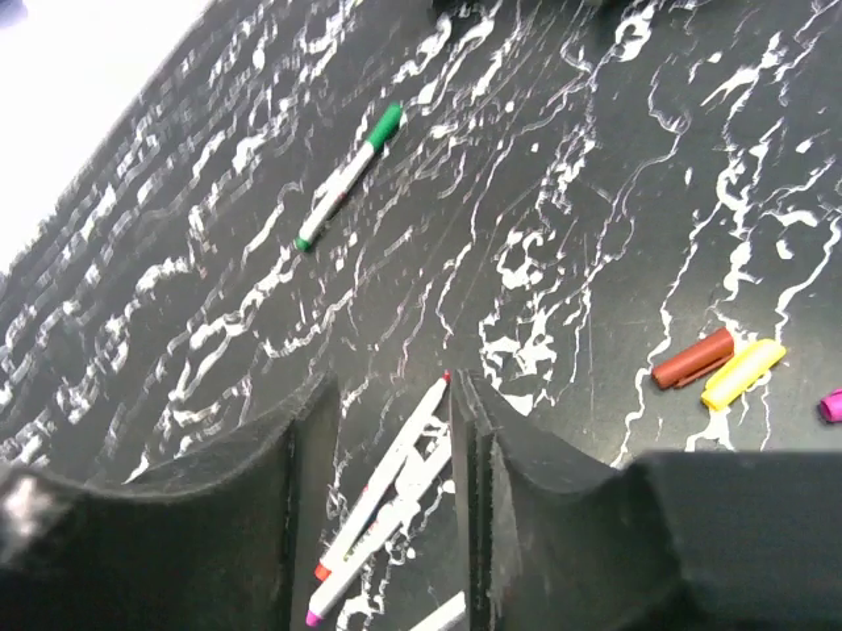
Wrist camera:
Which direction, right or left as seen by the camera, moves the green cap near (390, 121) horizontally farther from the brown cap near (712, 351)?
left
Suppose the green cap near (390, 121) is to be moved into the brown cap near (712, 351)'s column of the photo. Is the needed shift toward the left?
no
